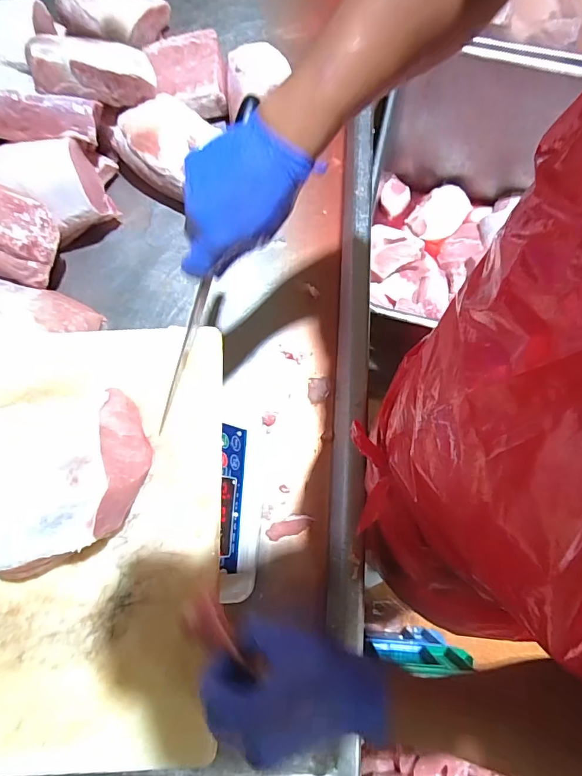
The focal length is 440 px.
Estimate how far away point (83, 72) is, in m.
0.594
